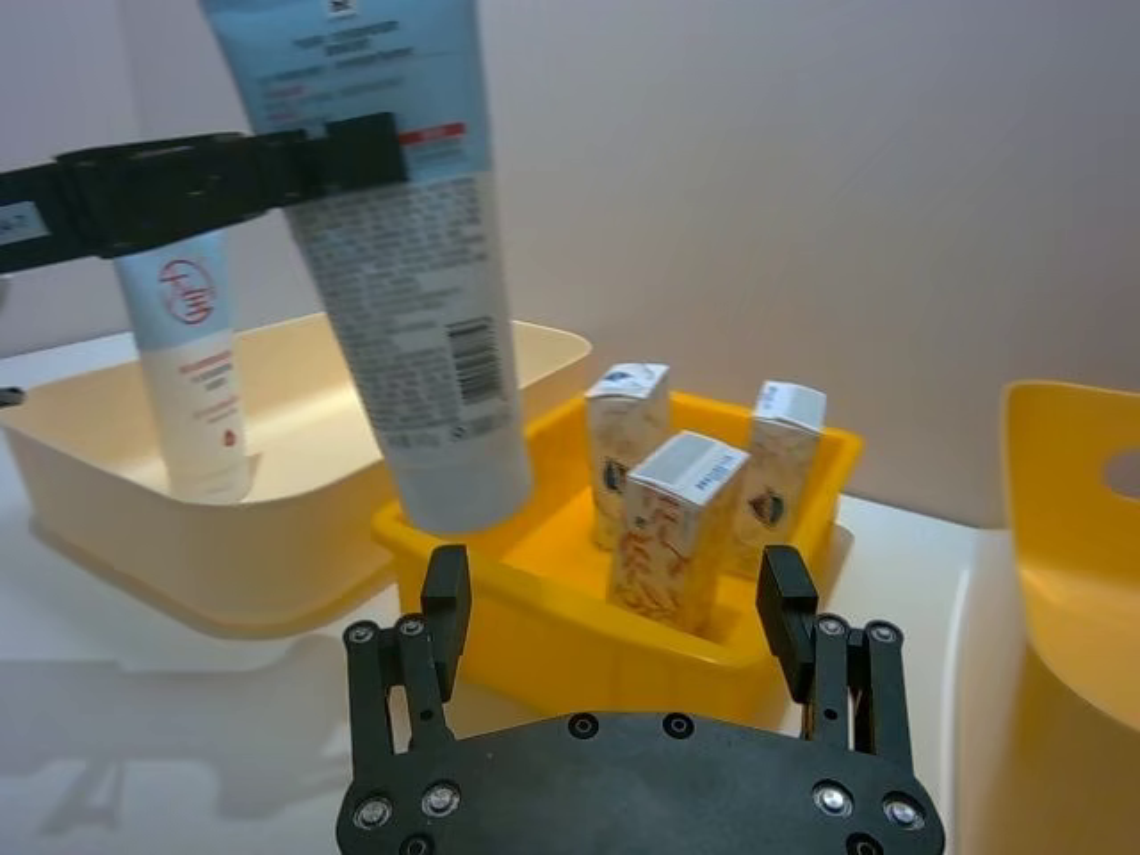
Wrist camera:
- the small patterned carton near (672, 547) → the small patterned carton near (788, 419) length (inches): 4.3
